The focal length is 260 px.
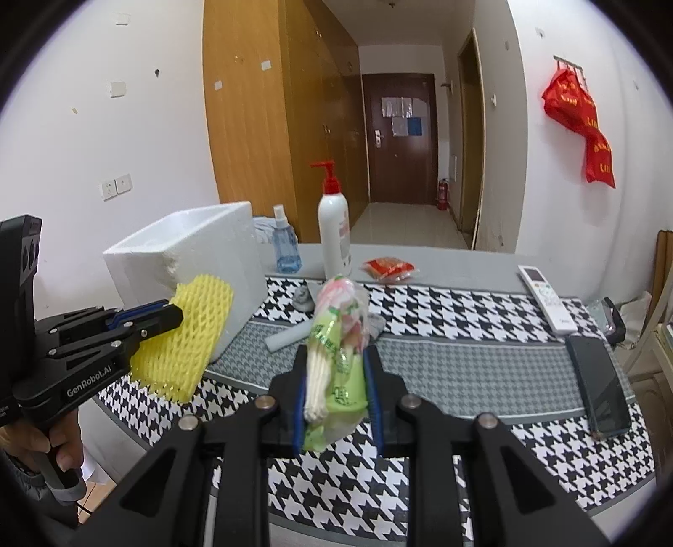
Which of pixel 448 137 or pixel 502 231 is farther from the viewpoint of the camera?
pixel 448 137

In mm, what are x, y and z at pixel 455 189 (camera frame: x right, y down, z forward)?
(1470, -1208, 2799)

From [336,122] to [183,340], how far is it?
2.435m

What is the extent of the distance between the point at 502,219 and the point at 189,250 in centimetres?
164.8

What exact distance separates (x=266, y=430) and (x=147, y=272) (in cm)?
25.8

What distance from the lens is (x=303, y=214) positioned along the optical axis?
5.293ft

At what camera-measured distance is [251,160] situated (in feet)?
4.574

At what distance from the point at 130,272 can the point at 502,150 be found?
5.904 ft

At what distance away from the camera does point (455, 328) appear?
318 millimetres

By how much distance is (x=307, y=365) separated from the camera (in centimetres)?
9.6

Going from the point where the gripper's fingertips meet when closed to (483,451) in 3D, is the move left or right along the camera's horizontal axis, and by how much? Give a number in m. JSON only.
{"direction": "right", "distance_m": 0.038}

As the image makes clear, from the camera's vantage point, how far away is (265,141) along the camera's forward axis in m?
1.307

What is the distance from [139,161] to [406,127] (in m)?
3.369

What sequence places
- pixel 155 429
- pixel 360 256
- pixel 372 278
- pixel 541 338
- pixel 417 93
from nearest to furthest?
pixel 155 429 < pixel 541 338 < pixel 372 278 < pixel 360 256 < pixel 417 93

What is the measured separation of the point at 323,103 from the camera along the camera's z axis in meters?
1.689

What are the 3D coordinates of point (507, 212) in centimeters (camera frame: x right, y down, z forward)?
(100.2, -43.5, 122.4)

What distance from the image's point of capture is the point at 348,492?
0.161m

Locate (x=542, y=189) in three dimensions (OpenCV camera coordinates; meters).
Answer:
(1.037, -0.486, 0.920)

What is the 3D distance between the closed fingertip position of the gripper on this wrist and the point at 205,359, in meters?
0.099

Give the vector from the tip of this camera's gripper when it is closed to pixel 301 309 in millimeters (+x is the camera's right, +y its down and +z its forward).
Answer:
(-53, -2, 251)

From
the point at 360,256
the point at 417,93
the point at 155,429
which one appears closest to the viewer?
the point at 155,429

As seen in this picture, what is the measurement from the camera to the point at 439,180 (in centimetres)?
334.8

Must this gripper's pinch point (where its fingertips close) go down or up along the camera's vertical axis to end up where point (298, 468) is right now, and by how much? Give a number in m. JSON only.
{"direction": "down", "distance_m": 0.123}

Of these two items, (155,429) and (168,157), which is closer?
(155,429)

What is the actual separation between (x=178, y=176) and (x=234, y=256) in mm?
1326

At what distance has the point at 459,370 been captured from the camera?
0.258 m

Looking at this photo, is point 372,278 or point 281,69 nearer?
point 372,278
